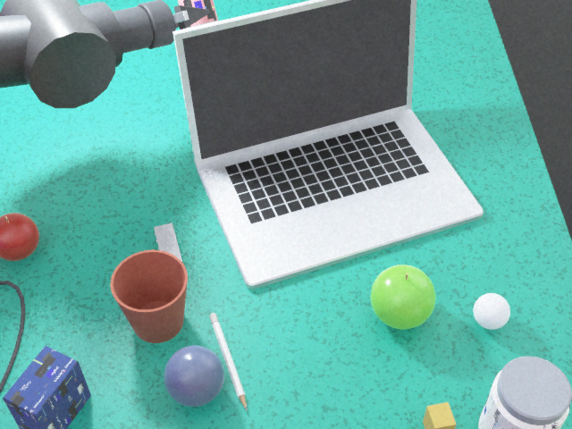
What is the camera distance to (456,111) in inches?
48.43

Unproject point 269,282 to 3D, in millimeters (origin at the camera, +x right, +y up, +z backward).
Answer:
(-21, -86, -1015)

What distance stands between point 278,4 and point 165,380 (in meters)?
0.77

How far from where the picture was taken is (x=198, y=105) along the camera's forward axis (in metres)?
1.08

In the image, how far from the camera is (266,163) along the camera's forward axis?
1.14 m

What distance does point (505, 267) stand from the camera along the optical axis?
3.401 feet

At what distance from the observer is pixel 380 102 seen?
1.19 m

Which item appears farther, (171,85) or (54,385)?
(171,85)

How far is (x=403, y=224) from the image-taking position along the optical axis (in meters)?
1.07

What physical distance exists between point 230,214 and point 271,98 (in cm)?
17.3

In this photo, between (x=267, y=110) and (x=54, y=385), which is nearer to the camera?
(x=54, y=385)

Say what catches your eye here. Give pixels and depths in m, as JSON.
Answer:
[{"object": "pencil", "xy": [228, 359], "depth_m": 0.940}, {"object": "jar", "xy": [527, 397], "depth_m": 0.801}]

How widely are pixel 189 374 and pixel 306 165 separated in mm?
386

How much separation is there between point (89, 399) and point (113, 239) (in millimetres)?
234

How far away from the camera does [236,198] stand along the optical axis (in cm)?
109.9

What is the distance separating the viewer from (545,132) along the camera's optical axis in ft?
7.96

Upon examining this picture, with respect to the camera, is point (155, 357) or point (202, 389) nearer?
point (202, 389)

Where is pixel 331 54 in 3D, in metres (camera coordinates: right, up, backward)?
(0.062, 0.219, -1.106)
